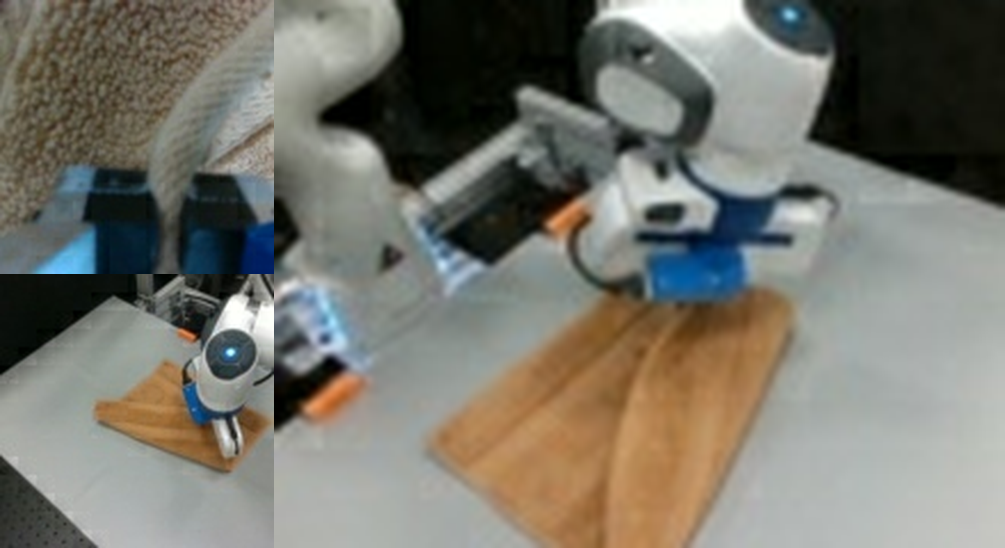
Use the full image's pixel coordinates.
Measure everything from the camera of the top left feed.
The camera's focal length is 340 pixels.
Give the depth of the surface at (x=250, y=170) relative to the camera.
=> The depth is 11.5 centimetres.
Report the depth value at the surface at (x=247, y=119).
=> Around 10.8 centimetres.
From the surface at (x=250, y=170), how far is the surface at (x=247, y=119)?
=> ~1.8 centimetres
